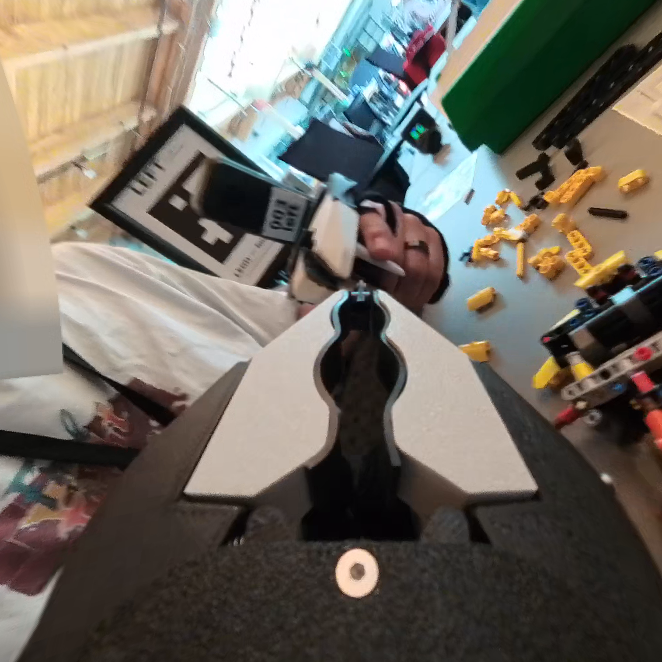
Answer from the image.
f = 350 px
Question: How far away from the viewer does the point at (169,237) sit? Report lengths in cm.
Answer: 65.9 cm

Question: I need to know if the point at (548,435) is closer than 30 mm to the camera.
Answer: no

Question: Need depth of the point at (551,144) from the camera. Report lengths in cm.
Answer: 33.0 cm

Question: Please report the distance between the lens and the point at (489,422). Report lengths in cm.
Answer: 7.4 cm

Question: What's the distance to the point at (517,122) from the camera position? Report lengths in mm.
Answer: 396 mm

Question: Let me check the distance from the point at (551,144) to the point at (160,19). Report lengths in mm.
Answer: 5520 mm

